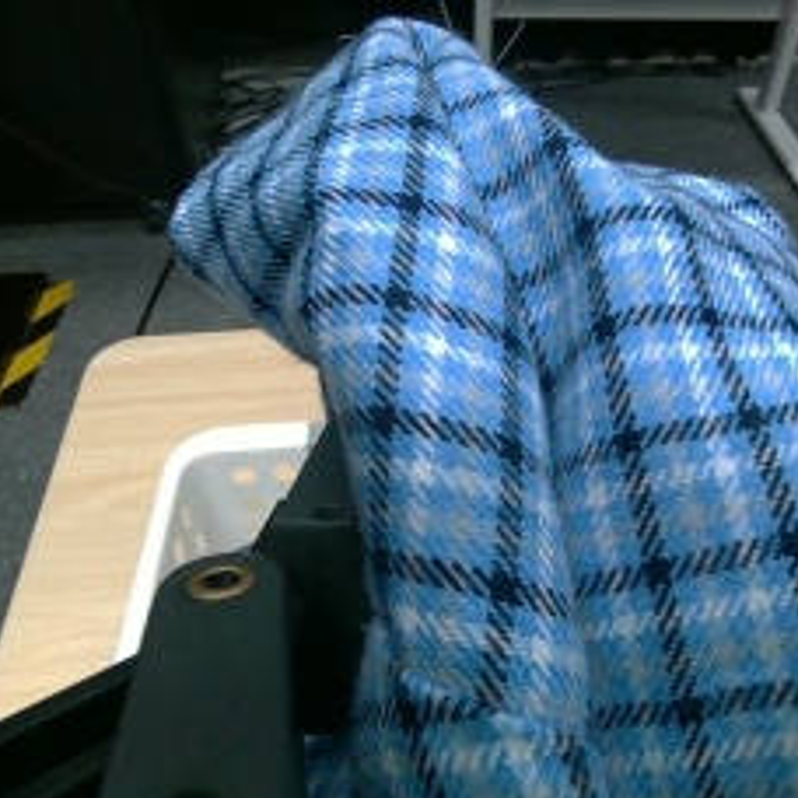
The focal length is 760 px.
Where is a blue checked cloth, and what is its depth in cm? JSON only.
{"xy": [540, 302], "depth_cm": 7.0}
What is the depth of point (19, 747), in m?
0.064
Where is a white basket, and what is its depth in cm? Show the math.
Location: (232, 467)
Endpoints: (122, 626), (262, 424)
Span in the image = sqrt((262 - 122)^2 + (626 - 424)^2) = 246 px
True span ≈ 8.1 cm
Distance = focal length * true span / span in the image = 760 * 8.1 / 246 = 25.0 cm
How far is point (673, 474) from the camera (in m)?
0.063
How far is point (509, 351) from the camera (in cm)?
6.6
